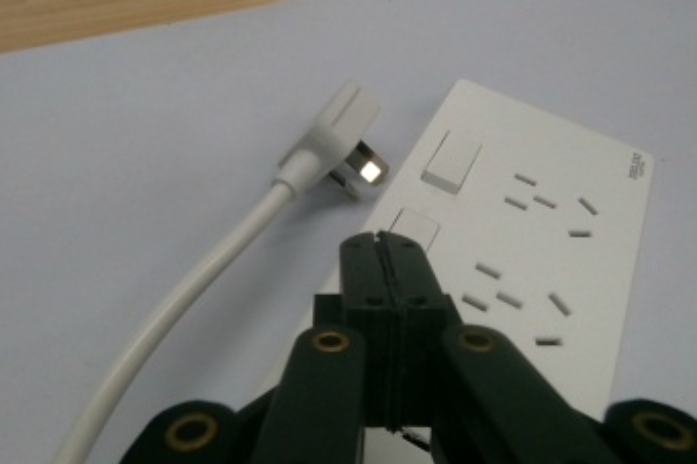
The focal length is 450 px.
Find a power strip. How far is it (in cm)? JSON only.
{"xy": [516, 195], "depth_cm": 15.7}
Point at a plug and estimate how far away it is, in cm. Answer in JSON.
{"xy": [330, 148], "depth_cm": 15.5}
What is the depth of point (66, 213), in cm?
16.9
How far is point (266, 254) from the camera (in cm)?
16.6
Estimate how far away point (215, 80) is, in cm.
21.5
